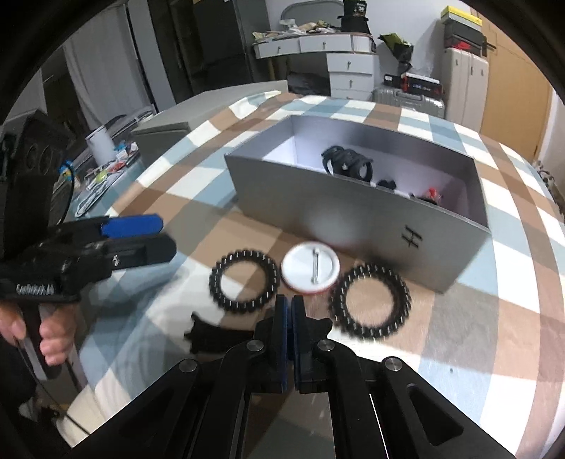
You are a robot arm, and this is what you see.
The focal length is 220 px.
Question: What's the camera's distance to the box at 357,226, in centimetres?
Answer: Approx. 13 centimetres

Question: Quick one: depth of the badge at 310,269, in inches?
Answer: Approx. 6 inches

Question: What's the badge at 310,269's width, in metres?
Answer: Approx. 0.04 metres

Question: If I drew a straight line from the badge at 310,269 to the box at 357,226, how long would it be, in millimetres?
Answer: Approx. 44 millimetres

